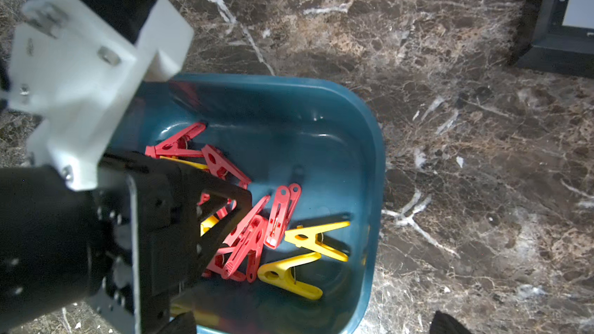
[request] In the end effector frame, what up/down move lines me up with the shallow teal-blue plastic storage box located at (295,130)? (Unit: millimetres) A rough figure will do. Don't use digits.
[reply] thirty-five millimetres up
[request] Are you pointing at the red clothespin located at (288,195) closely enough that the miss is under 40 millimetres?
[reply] yes
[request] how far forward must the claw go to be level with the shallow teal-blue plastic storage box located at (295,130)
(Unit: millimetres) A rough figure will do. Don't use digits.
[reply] one hundred fifty-three millimetres
